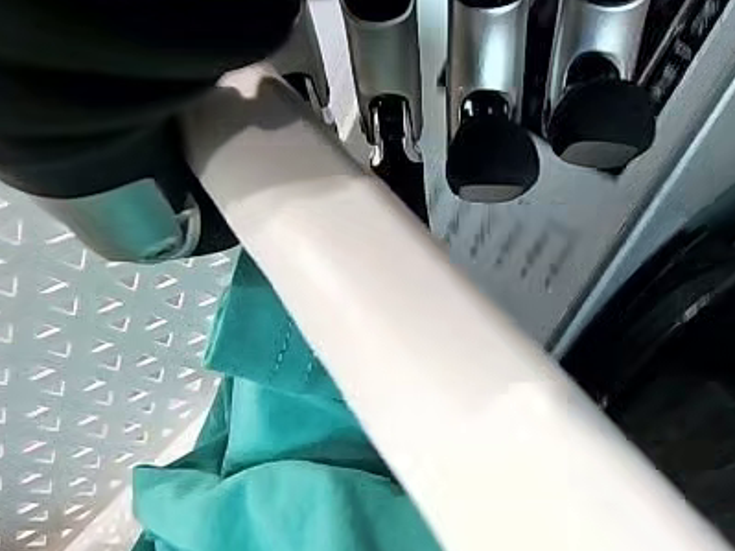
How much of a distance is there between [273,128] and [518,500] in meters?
0.068

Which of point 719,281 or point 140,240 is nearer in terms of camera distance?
point 140,240

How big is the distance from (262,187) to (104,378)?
0.463ft

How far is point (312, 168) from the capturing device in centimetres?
9.4

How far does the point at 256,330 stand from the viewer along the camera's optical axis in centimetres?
13.6

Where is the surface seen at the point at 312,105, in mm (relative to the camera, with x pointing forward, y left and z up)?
(108, 10, 32)

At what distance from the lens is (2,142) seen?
0.238 ft

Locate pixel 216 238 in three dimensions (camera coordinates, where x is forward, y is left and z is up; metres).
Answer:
(0.111, 0.028, 0.007)

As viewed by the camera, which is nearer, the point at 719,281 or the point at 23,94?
the point at 23,94

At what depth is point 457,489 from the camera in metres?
0.074

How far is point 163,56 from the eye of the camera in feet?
0.218

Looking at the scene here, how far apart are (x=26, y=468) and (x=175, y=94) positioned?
0.648ft

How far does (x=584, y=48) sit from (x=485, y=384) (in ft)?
0.233

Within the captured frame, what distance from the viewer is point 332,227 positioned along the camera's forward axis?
0.090m

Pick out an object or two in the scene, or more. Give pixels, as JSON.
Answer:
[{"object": "rim bar", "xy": [411, 437]}]

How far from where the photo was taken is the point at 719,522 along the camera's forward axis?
394 millimetres

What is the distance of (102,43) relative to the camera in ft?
0.206

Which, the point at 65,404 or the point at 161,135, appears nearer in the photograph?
the point at 161,135
